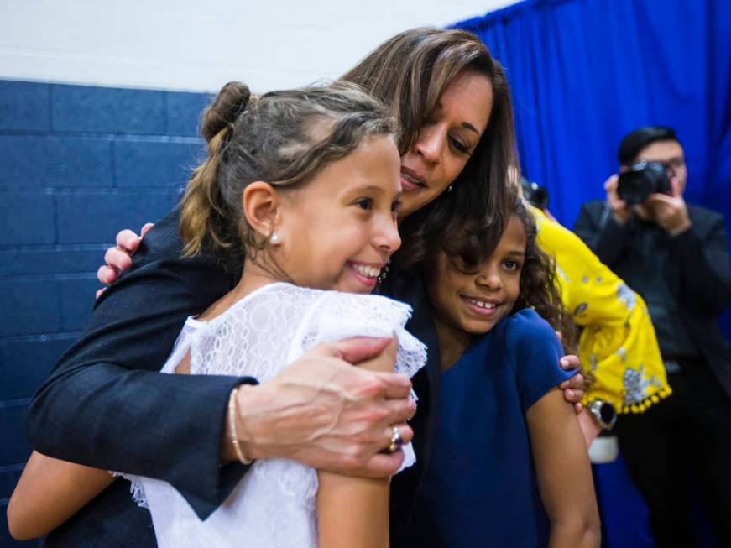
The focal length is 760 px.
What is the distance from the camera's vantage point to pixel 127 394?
74 cm

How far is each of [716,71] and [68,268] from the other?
2190mm

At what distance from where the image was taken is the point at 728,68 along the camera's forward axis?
2269 mm

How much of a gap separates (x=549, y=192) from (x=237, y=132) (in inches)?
87.6

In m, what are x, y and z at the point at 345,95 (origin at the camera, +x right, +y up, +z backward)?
(-0.02, 0.21, -0.89)

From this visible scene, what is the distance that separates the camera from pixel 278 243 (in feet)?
2.73

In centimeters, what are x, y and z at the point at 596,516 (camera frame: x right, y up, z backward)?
(35, -37, -114)

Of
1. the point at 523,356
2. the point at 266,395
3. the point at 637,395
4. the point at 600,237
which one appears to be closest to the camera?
the point at 266,395

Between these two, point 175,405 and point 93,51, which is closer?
point 175,405

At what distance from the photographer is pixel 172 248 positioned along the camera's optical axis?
952mm

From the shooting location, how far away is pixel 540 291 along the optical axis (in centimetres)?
134

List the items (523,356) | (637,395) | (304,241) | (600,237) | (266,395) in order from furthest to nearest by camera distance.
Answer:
1. (600,237)
2. (637,395)
3. (523,356)
4. (304,241)
5. (266,395)

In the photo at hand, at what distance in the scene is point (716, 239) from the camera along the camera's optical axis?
2.37 metres

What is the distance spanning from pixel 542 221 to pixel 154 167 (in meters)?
1.45

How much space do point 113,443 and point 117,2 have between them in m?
2.34

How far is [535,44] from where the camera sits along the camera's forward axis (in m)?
2.87

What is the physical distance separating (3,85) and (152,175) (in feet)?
1.77

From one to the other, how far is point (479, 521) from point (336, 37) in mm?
2463

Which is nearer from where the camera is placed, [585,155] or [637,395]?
[637,395]

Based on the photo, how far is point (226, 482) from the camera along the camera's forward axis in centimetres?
72

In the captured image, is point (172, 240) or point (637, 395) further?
point (637, 395)

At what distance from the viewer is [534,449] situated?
45.4 inches

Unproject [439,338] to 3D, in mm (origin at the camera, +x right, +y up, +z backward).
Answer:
(121, -105, -1232)
